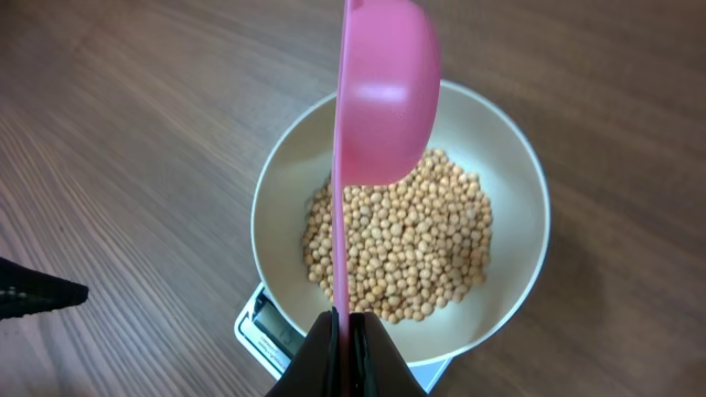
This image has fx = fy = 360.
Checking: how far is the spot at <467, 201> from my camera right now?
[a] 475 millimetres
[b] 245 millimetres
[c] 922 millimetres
b
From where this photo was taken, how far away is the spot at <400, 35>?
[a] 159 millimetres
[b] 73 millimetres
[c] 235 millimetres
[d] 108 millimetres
d
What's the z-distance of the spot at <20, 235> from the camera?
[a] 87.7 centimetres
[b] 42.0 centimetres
b
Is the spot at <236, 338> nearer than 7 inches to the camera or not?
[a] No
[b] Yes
a
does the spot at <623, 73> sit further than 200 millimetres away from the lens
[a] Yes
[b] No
a
